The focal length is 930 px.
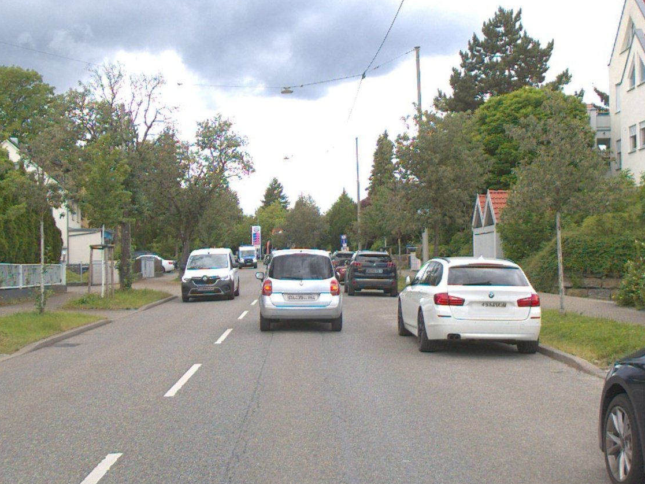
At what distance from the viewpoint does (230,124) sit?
54207 mm

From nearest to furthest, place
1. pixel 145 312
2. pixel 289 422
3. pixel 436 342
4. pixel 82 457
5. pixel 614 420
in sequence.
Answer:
pixel 614 420
pixel 82 457
pixel 289 422
pixel 436 342
pixel 145 312

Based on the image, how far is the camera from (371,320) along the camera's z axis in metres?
22.0

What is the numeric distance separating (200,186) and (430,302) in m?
39.1

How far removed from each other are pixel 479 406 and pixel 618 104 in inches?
1621

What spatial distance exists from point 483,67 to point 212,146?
22338 mm

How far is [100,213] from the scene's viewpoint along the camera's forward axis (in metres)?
29.6

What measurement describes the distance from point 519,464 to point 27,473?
143 inches

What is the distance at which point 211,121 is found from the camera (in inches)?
2108

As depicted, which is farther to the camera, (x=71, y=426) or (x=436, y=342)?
(x=436, y=342)

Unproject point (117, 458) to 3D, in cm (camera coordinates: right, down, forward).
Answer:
(-160, 160, 722)

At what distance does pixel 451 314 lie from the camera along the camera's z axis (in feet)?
46.2

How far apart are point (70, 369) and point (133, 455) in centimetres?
667

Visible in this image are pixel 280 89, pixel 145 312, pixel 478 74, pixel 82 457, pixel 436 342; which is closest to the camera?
pixel 82 457

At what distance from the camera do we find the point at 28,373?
13.3 meters

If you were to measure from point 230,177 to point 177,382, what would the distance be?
132 feet

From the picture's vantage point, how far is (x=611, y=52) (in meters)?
47.8

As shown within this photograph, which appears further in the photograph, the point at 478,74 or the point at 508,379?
the point at 478,74

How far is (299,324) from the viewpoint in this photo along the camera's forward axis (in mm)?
18275

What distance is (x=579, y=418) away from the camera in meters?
8.94

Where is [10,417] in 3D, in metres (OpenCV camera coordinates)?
(-3.21, 1.71, 9.54)

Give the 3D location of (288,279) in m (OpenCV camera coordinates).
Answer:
(-0.66, 0.67, 17.76)

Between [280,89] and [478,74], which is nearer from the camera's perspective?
[280,89]
